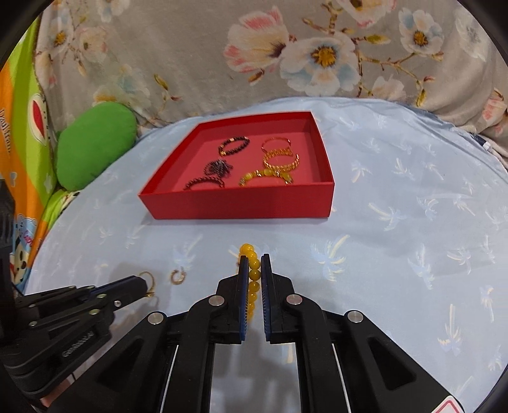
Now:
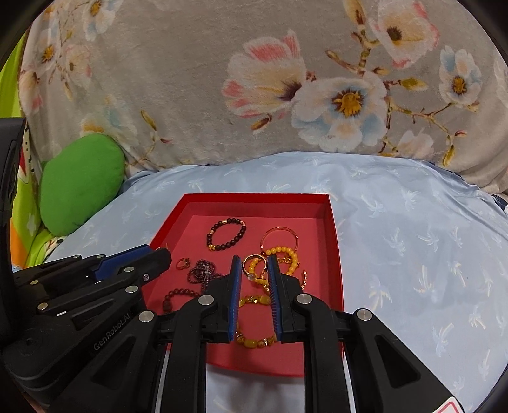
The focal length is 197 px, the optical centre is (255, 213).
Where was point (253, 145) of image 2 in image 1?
[250, 95]
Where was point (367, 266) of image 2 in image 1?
[347, 154]
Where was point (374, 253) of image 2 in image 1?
[353, 148]
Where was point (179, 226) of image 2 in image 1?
[195, 146]
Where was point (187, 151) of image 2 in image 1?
[195, 105]
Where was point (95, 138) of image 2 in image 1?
[108, 105]
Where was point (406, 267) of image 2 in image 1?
[382, 157]
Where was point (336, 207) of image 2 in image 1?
[320, 124]
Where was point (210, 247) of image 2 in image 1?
[222, 153]
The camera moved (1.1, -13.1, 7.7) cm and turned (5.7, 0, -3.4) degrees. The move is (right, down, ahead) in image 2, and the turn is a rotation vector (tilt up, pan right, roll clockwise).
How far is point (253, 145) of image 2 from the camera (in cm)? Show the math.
Match in image 1: (250, 95)
Lens distortion: too large to triangulate
Estimated depth ≈ 46.0 cm
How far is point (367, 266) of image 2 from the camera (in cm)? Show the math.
Match in image 1: (347, 154)
Lens distortion: too large to triangulate
Estimated depth ≈ 22.5 cm
